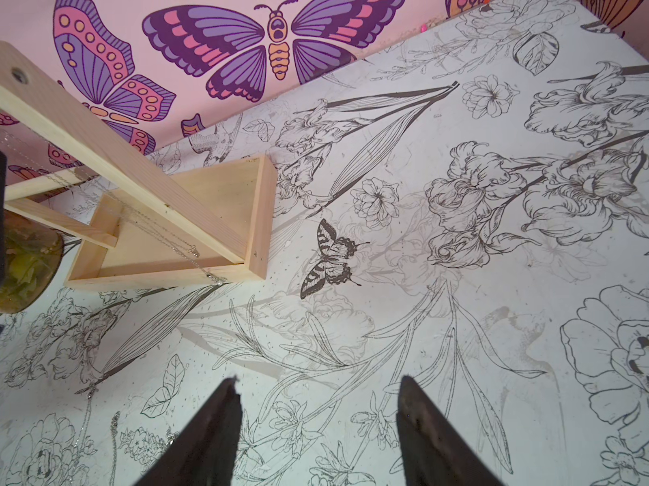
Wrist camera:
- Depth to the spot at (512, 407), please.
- 214mm.
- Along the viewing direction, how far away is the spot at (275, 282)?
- 318mm.
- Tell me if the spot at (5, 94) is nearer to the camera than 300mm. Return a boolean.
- True
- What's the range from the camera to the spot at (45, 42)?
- 368mm.
